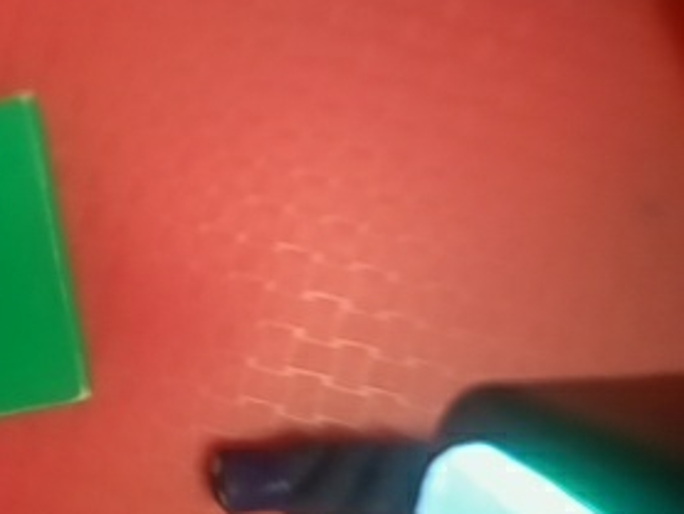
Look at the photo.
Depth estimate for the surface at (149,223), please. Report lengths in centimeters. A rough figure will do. It's 17 centimeters away.
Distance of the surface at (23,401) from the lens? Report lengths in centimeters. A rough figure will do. Maybe 14 centimeters.
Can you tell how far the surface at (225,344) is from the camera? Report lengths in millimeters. Somewhere near 169 millimeters.
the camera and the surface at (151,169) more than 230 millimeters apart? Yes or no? No.
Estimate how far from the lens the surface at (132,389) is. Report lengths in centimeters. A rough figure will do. It's 16 centimeters away.
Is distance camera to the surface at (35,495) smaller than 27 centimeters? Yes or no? Yes.
